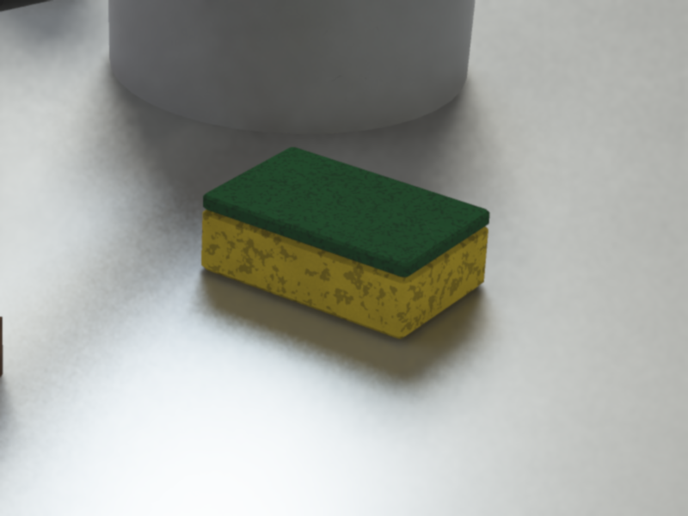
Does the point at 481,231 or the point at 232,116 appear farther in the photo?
the point at 232,116

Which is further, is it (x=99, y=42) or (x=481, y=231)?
(x=99, y=42)

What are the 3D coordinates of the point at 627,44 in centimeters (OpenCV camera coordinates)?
(13.5, -10.2, 120.5)

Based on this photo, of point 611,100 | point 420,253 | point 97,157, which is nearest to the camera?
point 420,253

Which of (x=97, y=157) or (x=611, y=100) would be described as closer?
(x=97, y=157)

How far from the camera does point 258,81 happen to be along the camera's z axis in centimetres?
107.8

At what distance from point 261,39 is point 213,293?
0.159m

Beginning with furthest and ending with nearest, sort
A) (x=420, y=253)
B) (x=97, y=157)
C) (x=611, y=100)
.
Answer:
(x=611, y=100)
(x=97, y=157)
(x=420, y=253)

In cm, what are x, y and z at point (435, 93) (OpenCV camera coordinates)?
(4.1, -7.3, 111.5)

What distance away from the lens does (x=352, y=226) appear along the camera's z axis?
936 mm

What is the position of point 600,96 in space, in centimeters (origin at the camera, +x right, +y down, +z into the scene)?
(11.7, -7.3, 114.4)

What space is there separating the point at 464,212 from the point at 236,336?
101 mm

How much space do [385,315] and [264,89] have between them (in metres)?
0.188

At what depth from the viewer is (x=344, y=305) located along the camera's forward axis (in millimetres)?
933

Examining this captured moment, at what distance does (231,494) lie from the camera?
825 millimetres

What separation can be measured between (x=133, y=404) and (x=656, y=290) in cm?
22.1

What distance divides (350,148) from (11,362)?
234mm

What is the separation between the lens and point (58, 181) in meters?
1.034

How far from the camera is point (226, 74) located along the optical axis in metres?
1.080

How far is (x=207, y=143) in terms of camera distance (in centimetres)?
107.6

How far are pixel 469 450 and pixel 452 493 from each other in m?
0.029

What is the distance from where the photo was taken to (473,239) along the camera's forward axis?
0.950 meters

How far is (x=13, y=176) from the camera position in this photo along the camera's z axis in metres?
1.035
